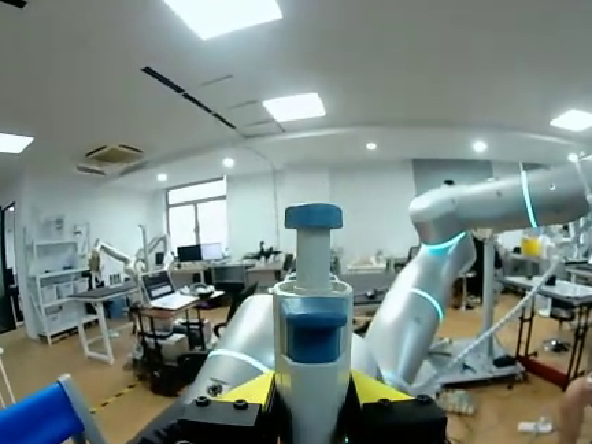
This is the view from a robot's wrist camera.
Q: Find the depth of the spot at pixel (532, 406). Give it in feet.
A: 3.8 feet
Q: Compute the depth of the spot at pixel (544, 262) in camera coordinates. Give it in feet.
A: 9.8 feet
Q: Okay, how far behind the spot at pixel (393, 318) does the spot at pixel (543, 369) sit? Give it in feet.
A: 3.5 feet
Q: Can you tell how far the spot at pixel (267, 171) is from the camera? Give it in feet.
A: 18.7 feet
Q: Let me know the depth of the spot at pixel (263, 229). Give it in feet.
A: 18.6 feet
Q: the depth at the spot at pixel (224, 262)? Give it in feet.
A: 17.9 feet
